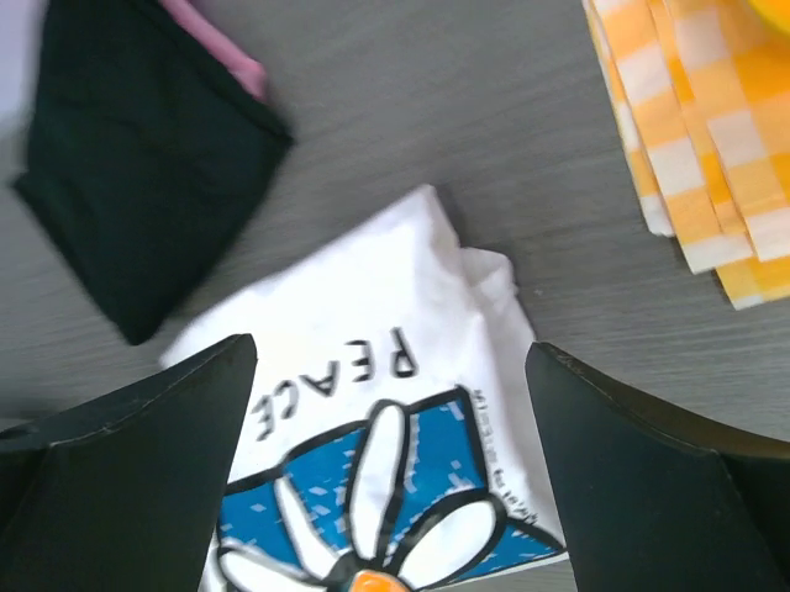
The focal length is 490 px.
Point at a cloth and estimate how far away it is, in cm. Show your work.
Location: (154, 154)
Endpoints: (38, 74), (225, 250)
Size in pixels = √((225 - 38)² + (250 - 74)²) = 257 px
True size ≈ 18.1 cm
Distance from the camera = focal length × true size / size in pixels = 490 × 18.1 / 257 = 34.5 cm
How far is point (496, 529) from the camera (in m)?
0.228
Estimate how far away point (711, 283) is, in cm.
23.6
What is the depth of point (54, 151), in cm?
37.1
